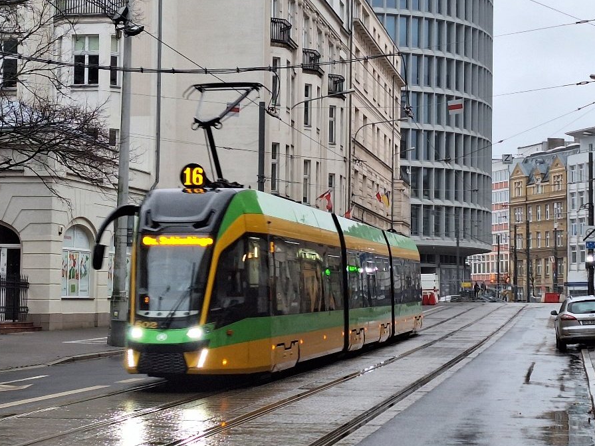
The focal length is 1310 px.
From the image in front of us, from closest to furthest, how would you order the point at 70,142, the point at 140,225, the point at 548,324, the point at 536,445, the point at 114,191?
the point at 536,445
the point at 140,225
the point at 70,142
the point at 114,191
the point at 548,324

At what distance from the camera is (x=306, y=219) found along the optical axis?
24512 millimetres

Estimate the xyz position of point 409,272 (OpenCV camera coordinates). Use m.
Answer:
(3.31, 1.47, 38.42)

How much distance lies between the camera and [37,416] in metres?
15.8

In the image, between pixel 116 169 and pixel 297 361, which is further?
pixel 116 169

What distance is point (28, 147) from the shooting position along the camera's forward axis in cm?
2898

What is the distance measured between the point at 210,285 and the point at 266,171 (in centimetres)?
3761

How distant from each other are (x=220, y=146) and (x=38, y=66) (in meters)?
18.7

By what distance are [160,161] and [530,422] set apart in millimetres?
39052

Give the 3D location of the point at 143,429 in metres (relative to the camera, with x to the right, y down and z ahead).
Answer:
(-1.67, 2.24, 14.31)

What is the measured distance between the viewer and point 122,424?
1484 cm

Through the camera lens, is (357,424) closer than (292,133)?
Yes

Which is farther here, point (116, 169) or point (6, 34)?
point (116, 169)

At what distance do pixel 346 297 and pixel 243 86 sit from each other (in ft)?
22.2

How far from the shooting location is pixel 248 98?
182 feet

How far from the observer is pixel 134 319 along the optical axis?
19.5 metres

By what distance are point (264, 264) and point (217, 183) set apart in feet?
4.98

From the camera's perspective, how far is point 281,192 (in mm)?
58384

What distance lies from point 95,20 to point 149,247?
30.8 m

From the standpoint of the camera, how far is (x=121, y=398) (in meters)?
18.5

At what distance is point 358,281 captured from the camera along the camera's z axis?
96.2ft

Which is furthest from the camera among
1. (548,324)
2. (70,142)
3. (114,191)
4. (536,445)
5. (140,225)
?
(548,324)

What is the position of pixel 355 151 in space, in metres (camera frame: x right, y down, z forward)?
(3.48, -4.32, 78.42)
